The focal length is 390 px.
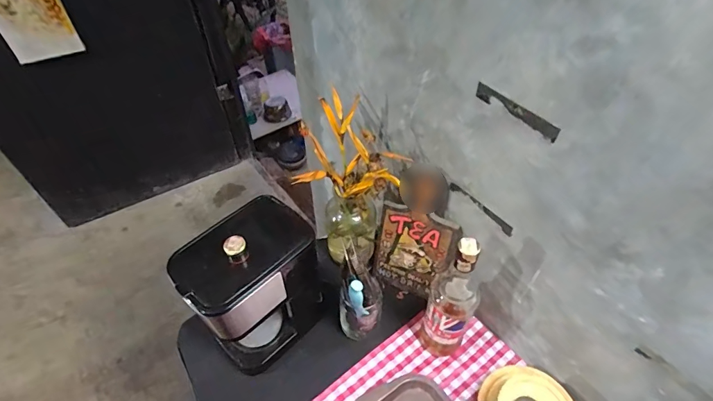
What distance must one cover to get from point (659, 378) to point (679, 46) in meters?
0.404

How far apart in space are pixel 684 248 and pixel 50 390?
5.949ft

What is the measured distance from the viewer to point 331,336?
744 millimetres

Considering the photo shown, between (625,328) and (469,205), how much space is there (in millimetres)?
266

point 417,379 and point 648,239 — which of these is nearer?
point 648,239

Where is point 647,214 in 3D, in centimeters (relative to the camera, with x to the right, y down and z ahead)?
(30.4, 1.4, 40.9)

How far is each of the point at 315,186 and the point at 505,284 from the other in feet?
2.306

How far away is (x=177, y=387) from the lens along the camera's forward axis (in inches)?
52.23

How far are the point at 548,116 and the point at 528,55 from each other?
0.073 meters

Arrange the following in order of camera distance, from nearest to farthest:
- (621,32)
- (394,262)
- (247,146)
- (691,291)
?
(621,32) < (691,291) < (394,262) < (247,146)

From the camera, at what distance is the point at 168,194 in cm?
200.8

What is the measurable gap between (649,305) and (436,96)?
1.246 feet

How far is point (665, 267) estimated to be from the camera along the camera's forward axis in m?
0.423

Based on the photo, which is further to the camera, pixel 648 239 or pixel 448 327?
pixel 448 327

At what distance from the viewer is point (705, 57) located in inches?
12.28

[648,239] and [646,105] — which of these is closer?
[646,105]

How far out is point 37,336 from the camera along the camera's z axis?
149.4cm

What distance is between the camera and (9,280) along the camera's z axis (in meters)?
1.642

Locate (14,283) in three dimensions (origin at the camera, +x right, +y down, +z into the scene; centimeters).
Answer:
(-141.8, 34.3, 162.4)

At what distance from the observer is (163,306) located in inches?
61.57

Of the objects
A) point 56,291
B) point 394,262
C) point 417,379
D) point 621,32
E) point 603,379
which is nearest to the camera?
point 621,32

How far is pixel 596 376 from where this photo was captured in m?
0.591

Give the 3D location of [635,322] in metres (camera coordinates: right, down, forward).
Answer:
(0.342, 0.149, 0.480)
